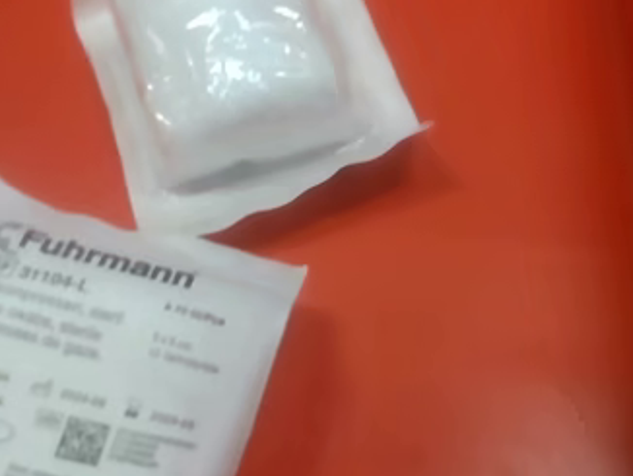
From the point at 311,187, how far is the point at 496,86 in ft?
0.181

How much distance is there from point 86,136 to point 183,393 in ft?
0.296

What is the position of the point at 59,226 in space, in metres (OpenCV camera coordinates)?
(-0.053, -0.002, 0.251)

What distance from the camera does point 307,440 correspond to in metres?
0.253

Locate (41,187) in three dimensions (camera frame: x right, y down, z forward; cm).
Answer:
(-6.5, -1.2, 28.8)

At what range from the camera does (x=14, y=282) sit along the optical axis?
239 millimetres

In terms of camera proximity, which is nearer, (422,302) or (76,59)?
(422,302)

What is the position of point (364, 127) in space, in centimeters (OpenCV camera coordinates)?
(1.1, -2.6, 28.3)

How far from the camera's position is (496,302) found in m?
0.268

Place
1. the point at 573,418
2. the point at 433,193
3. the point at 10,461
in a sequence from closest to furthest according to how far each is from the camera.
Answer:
the point at 10,461 → the point at 573,418 → the point at 433,193

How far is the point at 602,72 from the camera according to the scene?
0.299 m

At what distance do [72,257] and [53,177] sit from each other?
51mm

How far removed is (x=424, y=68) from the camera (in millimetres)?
302

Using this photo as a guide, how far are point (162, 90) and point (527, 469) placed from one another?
0.381 ft

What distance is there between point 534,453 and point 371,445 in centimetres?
3.5

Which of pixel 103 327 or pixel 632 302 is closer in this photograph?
pixel 103 327

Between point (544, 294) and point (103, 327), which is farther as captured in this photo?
point (544, 294)

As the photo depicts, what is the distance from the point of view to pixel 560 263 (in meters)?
0.272

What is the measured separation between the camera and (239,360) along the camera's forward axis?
233 millimetres

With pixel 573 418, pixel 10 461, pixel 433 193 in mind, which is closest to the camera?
pixel 10 461

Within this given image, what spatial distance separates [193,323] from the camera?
23.6 centimetres

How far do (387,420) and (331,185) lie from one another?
62mm

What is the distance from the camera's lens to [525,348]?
0.262 metres
